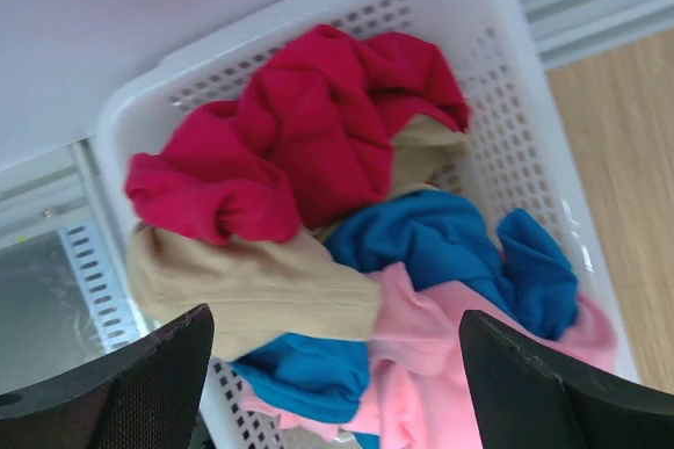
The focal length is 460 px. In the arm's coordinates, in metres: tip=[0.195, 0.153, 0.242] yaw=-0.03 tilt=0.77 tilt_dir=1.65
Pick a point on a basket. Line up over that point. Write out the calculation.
Basket: pixel (488, 89)
Where the gripper would land: (354, 292)
Offset right in the picture ≈ 0.076 m
Offset up in the picture ≈ 0.112 m
Picture right, in the arm's axes = (cos(yaw), sin(yaw)) = (cos(-0.03), sin(-0.03)) = (1.000, -0.030)
Picture up, in the arm's axes = (-sin(yaw), cos(yaw)) = (0.030, 1.000)
Move = offset right × picture right + offset up × picture up = 0.076 × (1.000, -0.030) + 0.112 × (0.030, 1.000) = (0.079, 0.110) m
Target = tip + move = (0.195, 0.153) + (0.079, 0.110) = (0.274, 0.263) m
Length of the move = √(0.079² + 0.110²) = 0.135 m
Already lined up (within 0.02 m)? 0.135 ≥ 0.02, so no
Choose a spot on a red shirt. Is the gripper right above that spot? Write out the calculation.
Red shirt: pixel (303, 136)
Where the gripper would land: (354, 292)
Offset right in the picture ≈ -0.034 m
Offset up in the picture ≈ 0.079 m
Picture right, in the arm's axes = (cos(yaw), sin(yaw)) = (cos(-0.03), sin(-0.03)) = (1.000, -0.030)
Picture up, in the arm's axes = (-sin(yaw), cos(yaw)) = (0.030, 1.000)
Move = offset right × picture right + offset up × picture up = -0.034 × (1.000, -0.030) + 0.079 × (0.030, 1.000) = (-0.032, 0.080) m
Target = tip + move = (0.195, 0.153) + (-0.032, 0.080) = (0.163, 0.233) m
Length of the move = √((-0.032)² + 0.080²) = 0.086 m
Lined up (within 0.02 m)? 0.086 ≥ 0.02, so no
